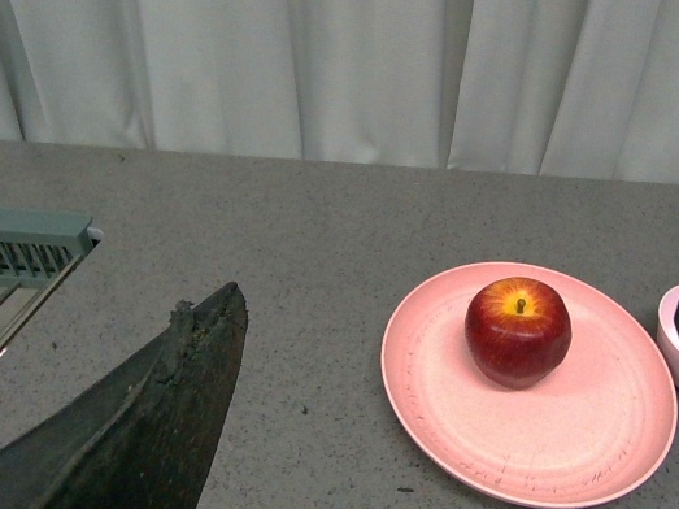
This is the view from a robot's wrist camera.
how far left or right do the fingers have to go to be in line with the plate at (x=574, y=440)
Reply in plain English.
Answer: The side-to-side move that centers the gripper on the plate at (x=574, y=440) is 11.1 cm to the right.
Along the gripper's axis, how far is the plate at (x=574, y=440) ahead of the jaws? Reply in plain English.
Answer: To be level with the plate at (x=574, y=440), the gripper must still advance 15.9 cm.
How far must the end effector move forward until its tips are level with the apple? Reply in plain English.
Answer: Along where the gripper points, the separation between its tips and the apple is 20.3 cm.
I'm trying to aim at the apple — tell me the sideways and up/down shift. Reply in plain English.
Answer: The gripper is lined up with the apple once it moves 6.9 cm to the right and 19.5 cm down.
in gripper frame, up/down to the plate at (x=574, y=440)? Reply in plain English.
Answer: In the wrist camera image, the vertical offset of the plate at (x=574, y=440) from the gripper's pointing line is 26.8 cm down.
